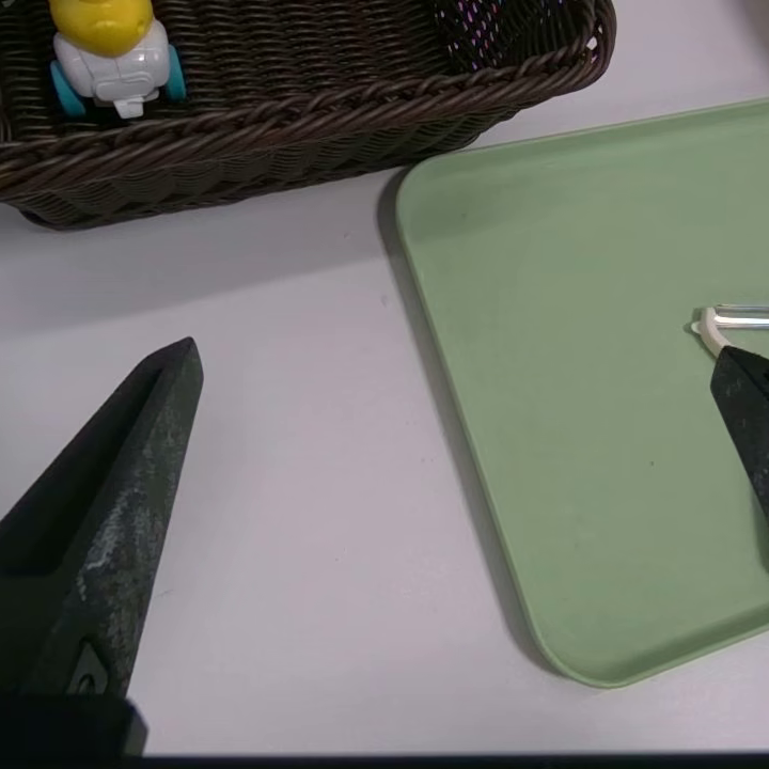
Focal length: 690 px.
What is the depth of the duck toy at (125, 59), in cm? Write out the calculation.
Physical size ≈ 5.3 cm
Edge pixels: (56, 59), (178, 59)
Size in the image = 178 - 56 = 122 px
Depth = focal length · physical size / size in the image = 690 · 5.3 / 122 = 30.0 cm
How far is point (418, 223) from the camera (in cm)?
36.0
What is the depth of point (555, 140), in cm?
37.7
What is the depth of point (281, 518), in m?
0.309
